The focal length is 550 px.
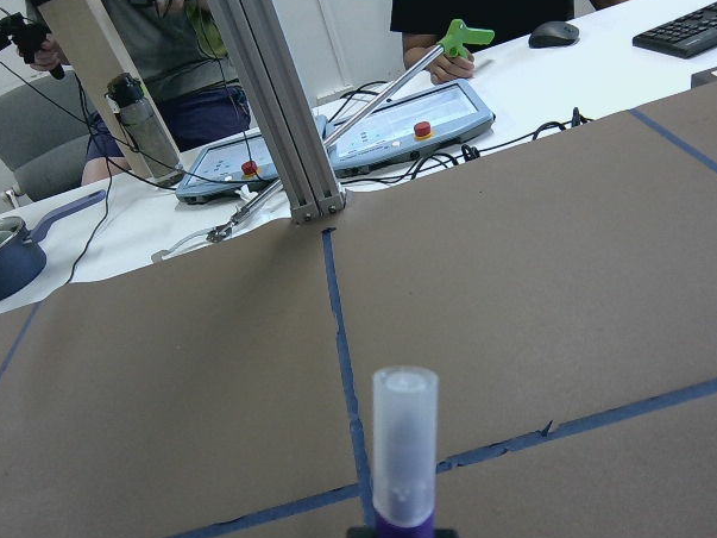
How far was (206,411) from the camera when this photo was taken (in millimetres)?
484

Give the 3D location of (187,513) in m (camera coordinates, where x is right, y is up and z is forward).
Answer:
(-0.127, -0.181, 0.406)

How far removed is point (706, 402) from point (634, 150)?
343 millimetres

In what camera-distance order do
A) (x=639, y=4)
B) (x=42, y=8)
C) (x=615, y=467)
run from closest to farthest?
(x=615, y=467) → (x=42, y=8) → (x=639, y=4)

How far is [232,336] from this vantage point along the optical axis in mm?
556

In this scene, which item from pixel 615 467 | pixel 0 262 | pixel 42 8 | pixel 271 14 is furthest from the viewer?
pixel 42 8

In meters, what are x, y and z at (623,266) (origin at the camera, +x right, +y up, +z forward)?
(0.230, 0.003, 0.477)

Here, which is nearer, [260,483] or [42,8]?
[260,483]

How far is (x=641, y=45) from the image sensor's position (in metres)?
1.061

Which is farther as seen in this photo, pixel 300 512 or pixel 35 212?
pixel 35 212

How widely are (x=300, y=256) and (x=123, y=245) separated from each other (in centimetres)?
53.6

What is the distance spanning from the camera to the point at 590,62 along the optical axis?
1076 mm

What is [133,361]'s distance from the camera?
572 millimetres

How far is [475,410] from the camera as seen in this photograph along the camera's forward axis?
1.328 feet

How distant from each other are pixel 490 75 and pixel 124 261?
825 mm

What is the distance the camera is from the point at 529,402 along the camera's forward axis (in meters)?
0.396

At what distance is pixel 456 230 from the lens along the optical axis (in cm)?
58.9

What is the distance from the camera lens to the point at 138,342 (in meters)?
0.596

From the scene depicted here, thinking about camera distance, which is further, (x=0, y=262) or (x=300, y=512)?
(x=0, y=262)

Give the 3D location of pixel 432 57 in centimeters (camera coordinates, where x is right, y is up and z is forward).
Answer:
(15.0, 42.9, 111.5)

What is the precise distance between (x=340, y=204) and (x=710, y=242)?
0.384 m

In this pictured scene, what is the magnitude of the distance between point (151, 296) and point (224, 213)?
371mm

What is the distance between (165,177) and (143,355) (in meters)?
0.702
